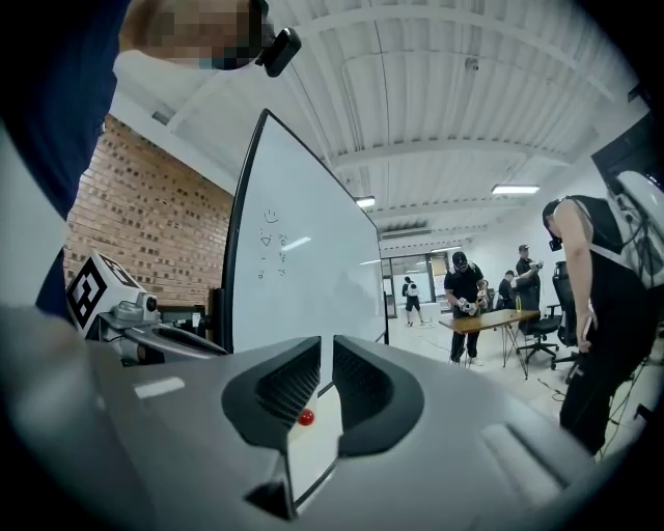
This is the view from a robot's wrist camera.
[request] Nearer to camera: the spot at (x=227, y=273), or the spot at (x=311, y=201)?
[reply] the spot at (x=227, y=273)
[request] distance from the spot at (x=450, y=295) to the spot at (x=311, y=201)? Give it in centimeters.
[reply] roughly 192.5 cm
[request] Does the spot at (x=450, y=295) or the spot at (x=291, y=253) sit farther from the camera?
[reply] the spot at (x=450, y=295)
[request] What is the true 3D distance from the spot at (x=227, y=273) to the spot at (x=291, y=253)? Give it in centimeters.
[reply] roughly 18.1 cm
